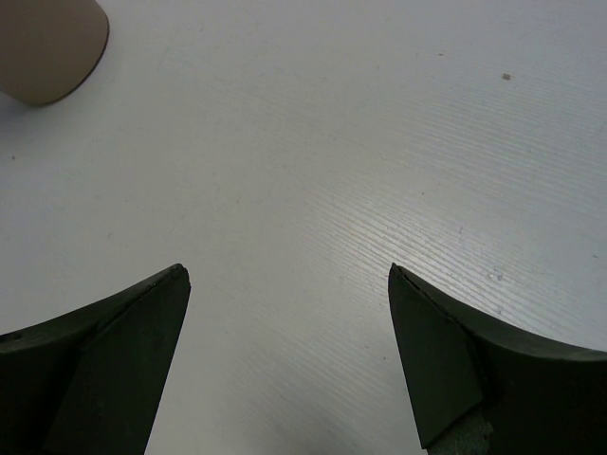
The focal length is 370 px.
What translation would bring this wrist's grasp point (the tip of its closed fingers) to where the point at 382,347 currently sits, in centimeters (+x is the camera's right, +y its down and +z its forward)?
(6.1, 6.3, 10.7)

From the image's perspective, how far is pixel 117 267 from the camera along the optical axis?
34.7 centimetres

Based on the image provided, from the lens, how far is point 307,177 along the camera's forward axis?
12.31 inches

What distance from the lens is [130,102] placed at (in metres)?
0.406

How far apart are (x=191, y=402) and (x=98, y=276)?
0.154 meters

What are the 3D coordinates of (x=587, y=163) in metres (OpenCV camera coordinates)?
(0.194, -0.048, 0.251)

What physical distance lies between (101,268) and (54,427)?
1.041 feet

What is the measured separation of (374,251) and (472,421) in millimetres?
202

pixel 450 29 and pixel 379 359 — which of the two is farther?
pixel 450 29

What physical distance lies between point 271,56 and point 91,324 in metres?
0.341

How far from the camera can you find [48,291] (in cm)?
36.4

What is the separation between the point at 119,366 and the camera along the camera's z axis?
0.093m

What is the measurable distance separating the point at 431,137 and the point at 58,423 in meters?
0.287

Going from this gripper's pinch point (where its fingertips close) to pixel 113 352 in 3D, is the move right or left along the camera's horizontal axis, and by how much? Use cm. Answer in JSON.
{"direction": "left", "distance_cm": 4.0}

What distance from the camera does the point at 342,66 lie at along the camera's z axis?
334mm

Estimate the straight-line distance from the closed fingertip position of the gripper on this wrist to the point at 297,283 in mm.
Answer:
141

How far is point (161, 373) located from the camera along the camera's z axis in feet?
0.397

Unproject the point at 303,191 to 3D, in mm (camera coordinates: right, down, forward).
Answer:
(0, -34, 310)

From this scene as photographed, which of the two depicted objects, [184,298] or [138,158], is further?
[138,158]

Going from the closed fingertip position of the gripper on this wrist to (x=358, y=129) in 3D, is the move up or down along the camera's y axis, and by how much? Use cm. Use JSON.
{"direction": "up", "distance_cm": 10.4}

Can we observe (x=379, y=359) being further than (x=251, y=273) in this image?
No

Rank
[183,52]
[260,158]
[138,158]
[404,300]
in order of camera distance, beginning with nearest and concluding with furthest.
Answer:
[404,300]
[260,158]
[138,158]
[183,52]

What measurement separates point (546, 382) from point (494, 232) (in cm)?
22.4

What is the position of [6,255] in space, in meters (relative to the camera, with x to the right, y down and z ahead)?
(-0.322, 0.024, 0.397)

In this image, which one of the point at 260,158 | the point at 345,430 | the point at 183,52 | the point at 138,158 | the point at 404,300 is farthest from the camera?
the point at 183,52

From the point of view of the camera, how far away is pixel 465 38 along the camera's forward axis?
30.6 centimetres

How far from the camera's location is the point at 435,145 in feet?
0.942
